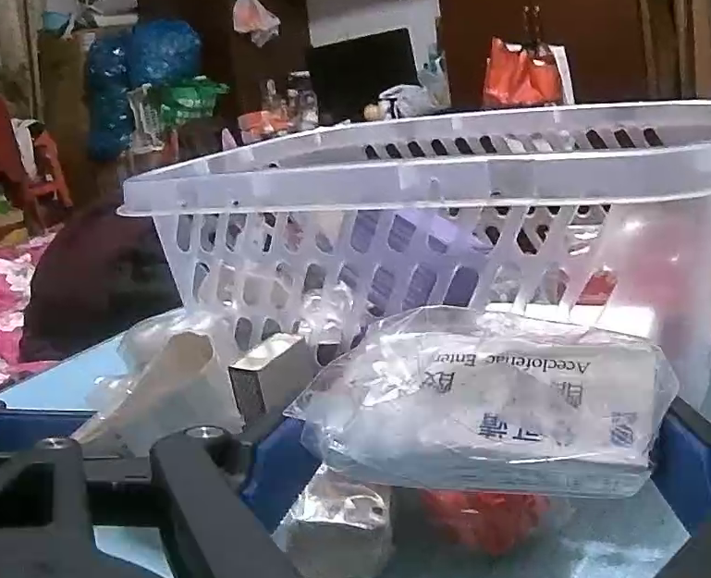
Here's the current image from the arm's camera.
Out of the point at [364, 319] and the point at [331, 429], closest to the camera is the point at [331, 429].
Looking at the point at [318, 146] and the point at [545, 436], the one further back is the point at [318, 146].
The camera sees the point at [300, 91] at a depth of 329.1 centimetres.
Between the point at [581, 30] and the point at [88, 198], the greater distance from the camera belongs to the point at [88, 198].
The estimated distance from the point at [545, 436] to the point at [300, 91] is 334.2 centimetres.
